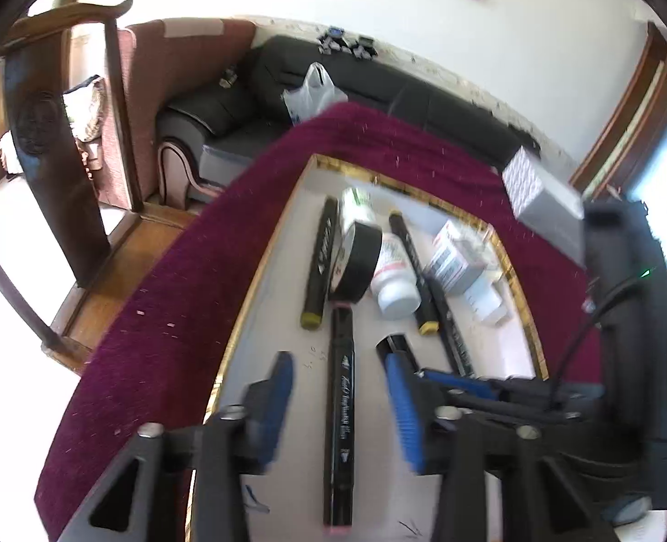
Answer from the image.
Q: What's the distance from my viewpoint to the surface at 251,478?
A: About 108 mm
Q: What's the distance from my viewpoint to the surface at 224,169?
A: About 1015 mm
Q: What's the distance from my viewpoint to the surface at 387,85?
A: About 1189 mm
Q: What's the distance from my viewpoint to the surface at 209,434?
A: About 64 mm
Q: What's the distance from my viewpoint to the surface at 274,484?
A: About 109 mm
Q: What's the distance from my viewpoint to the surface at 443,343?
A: About 202 mm
